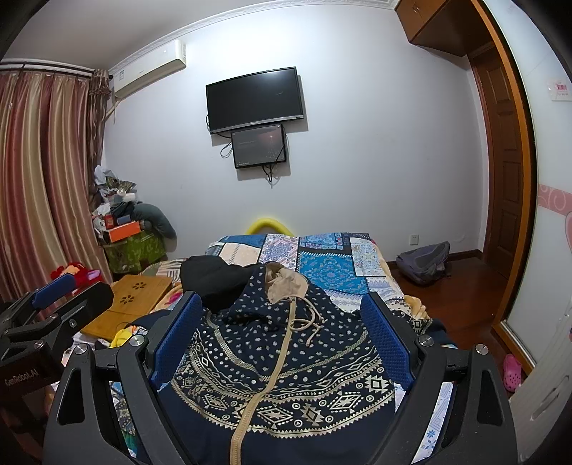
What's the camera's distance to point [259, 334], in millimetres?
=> The depth is 447 mm.
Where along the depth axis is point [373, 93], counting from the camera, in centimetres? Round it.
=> That's 132 cm.
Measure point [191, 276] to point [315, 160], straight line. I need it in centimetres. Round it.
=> They're about 124 cm apart.
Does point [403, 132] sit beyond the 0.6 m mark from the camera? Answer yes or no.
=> yes
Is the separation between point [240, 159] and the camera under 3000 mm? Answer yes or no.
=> yes
